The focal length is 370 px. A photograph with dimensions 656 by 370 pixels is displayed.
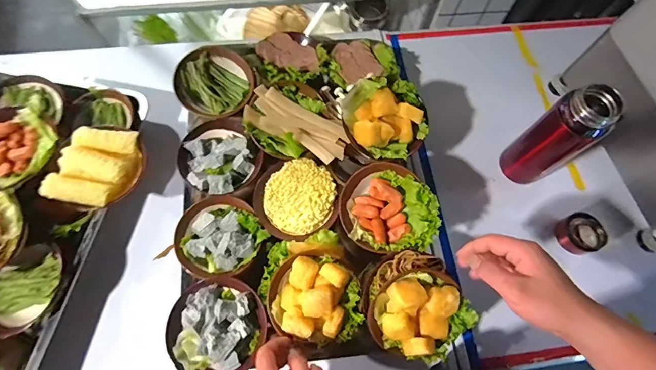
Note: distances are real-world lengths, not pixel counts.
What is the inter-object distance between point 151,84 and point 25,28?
1323 mm

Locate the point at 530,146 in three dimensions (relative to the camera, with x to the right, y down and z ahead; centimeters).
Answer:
(37.7, -7.2, 69.4)

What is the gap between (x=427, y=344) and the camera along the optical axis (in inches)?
19.91

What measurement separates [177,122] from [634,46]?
0.784 meters

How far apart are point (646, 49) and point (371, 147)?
1.475ft

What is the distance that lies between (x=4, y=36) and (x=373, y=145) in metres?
2.103

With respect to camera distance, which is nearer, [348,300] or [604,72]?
[348,300]

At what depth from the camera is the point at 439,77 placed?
0.775 metres

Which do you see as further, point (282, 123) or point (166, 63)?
point (166, 63)

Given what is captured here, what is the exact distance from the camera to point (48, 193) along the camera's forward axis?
0.527m

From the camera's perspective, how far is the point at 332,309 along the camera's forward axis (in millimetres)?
510

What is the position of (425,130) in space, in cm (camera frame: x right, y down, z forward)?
(15.6, -8.8, 59.6)

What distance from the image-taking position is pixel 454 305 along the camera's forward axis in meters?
0.496

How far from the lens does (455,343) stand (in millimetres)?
601

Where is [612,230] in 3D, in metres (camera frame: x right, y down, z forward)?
(0.524, 0.083, 0.688)

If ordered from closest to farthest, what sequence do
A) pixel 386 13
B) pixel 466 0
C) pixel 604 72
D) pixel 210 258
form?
pixel 210 258 → pixel 604 72 → pixel 466 0 → pixel 386 13

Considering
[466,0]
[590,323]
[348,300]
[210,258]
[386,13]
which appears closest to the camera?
[590,323]

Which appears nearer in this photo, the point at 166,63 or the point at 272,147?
the point at 272,147

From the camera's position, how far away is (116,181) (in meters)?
0.555

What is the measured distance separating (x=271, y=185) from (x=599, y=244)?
0.558 metres

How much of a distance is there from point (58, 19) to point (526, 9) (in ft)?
6.011

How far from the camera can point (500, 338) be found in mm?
603

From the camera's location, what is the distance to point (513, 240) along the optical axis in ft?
1.356
